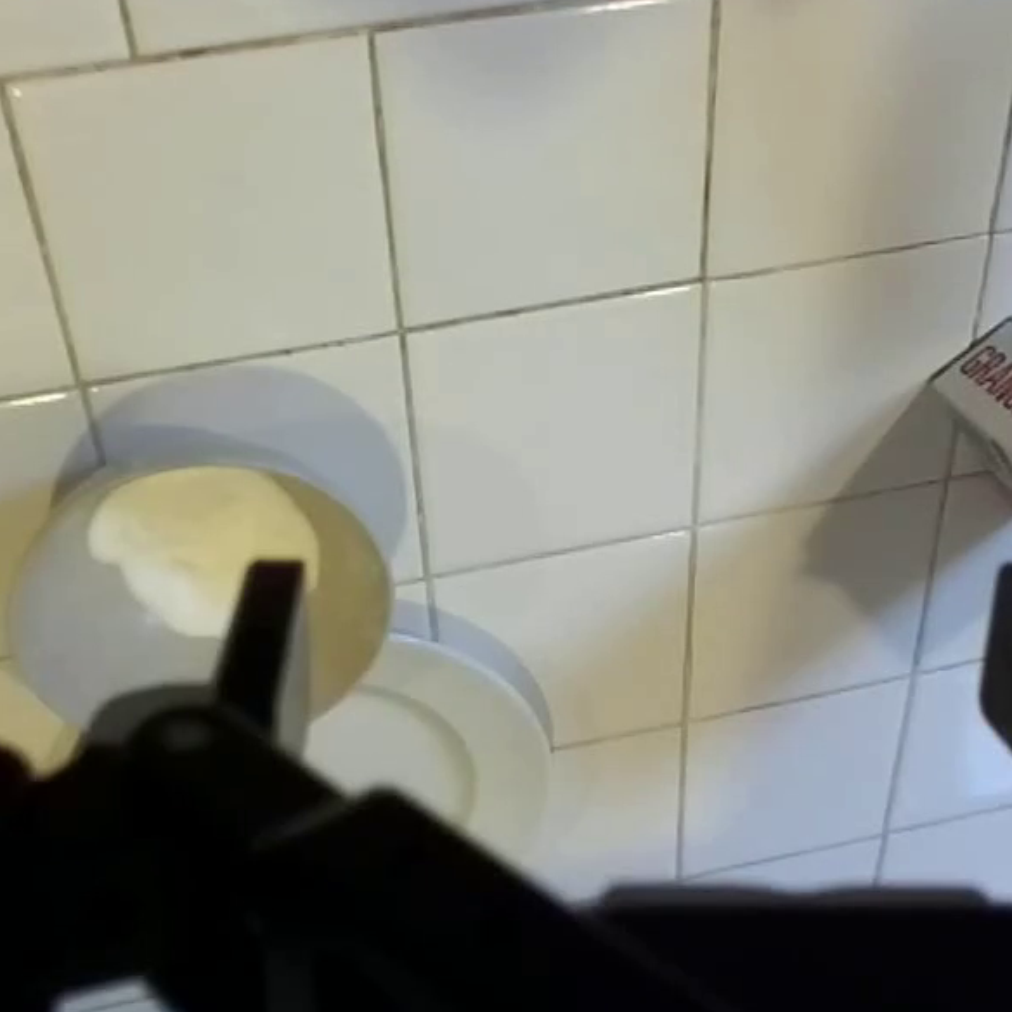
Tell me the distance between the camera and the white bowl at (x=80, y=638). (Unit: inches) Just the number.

18

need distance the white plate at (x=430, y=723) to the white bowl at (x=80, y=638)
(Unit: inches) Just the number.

6

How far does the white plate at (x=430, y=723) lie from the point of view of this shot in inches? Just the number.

21

